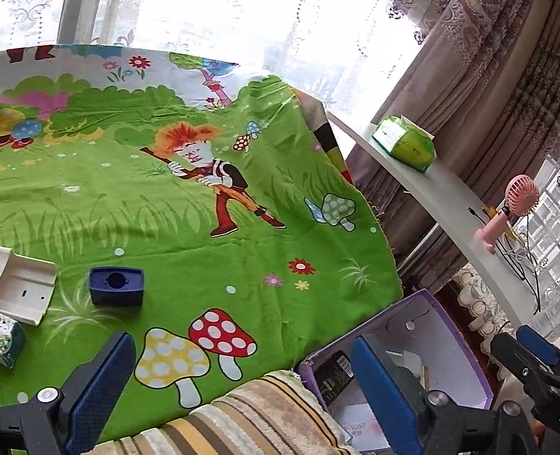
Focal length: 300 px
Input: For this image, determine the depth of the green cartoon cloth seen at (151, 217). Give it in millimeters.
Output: Approximately 327 mm.
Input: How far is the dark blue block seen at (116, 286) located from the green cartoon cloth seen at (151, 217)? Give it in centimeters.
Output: Approximately 12 cm.
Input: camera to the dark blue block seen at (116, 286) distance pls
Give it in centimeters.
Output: Approximately 23 cm.
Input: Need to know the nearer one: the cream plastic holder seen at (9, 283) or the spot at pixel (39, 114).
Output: The cream plastic holder seen at (9, 283).
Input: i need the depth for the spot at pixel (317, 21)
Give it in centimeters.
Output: Approximately 64 cm.
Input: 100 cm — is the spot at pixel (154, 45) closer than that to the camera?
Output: Yes.
